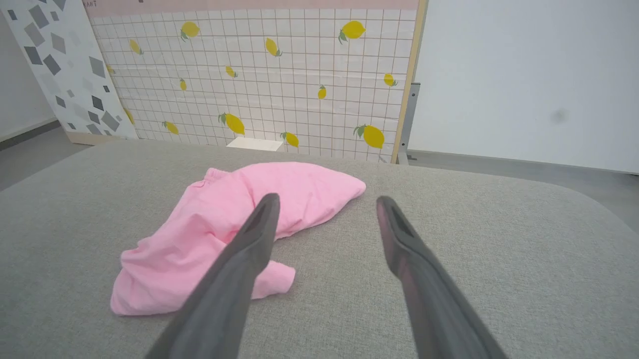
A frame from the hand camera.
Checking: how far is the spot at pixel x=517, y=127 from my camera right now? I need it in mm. 997 mm.
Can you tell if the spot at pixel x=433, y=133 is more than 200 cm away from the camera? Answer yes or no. No.
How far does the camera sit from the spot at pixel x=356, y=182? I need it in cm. 35.4 cm.
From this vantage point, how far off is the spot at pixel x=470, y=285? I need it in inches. 9.9 in.
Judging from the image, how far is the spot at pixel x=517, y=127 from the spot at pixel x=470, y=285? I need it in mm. 1042 mm.
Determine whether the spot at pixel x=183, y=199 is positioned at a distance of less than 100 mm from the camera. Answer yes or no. No.
